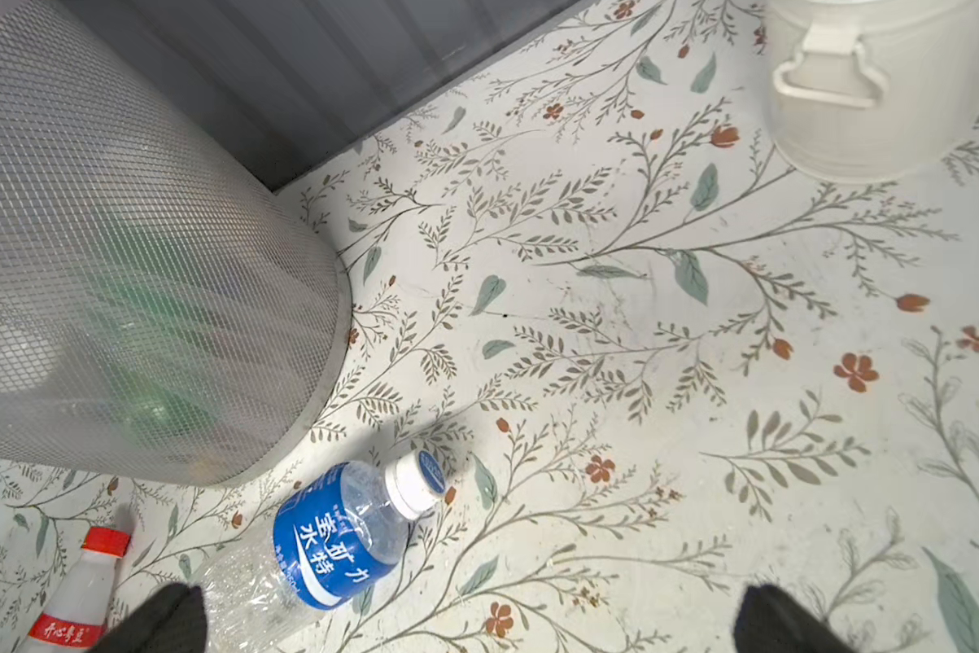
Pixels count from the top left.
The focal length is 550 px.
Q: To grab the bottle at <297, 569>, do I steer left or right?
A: The answer is left.
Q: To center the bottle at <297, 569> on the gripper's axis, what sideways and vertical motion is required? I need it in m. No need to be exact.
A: Move the gripper 0.09 m to the left and 0.16 m down.
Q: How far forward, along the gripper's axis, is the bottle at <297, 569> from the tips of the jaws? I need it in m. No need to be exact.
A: Estimated 0.14 m.
